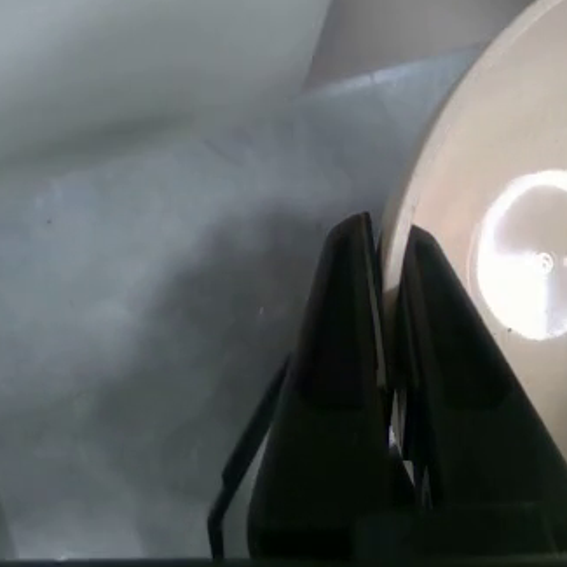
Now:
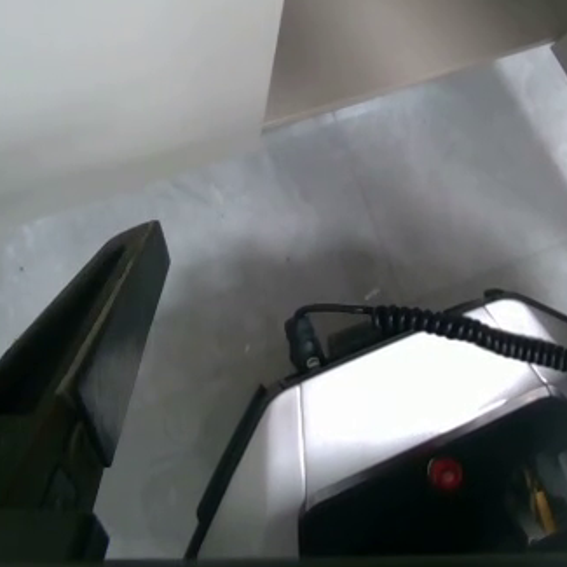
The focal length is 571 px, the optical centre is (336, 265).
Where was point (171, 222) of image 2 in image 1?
[202, 181]
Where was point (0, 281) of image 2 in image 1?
[29, 234]
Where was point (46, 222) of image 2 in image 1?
[74, 176]
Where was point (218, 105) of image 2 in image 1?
[262, 61]
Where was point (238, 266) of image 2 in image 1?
[266, 228]
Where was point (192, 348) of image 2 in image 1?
[218, 309]
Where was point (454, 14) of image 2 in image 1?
out of view
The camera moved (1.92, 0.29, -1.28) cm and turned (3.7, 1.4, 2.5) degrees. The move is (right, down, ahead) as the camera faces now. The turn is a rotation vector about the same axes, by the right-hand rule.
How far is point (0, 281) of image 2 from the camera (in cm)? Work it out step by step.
Match in image 1: (29, 234)
Lens distortion: small
Without the rotation = (29, 234) rotated by (-3.7, -1.4, -2.5) degrees = (11, 285)
Disparity in x = 11 - 0 = 11 px
Pixels from centre = 11 - 336 = -325 px
Depth = (focal length · move right - pixels from centre · move ahead) / disparity = (571 · 1.92 - (-325) · (-1.28)) / 11 = (1096.32 - 416) / 11 = 680.32 / 11 = 61.8 cm
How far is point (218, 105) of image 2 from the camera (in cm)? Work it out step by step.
Match in image 1: (262, 61)
Lens distortion: small
Without the rotation = (262, 61) rotated by (-3.7, -1.4, -2.5) degrees = (242, 105)
Disparity in x = 242 - 218 = 24 px
Pixels from centre = 242 - 336 = -94 px
Depth = (focal length · move right - pixels from centre · move ahead) / disparity = (571 · 1.92 - (-94) · (-1.28)) / 24 = (1096.32 - 120.32) / 24 = 976 / 24 = 40.7 cm
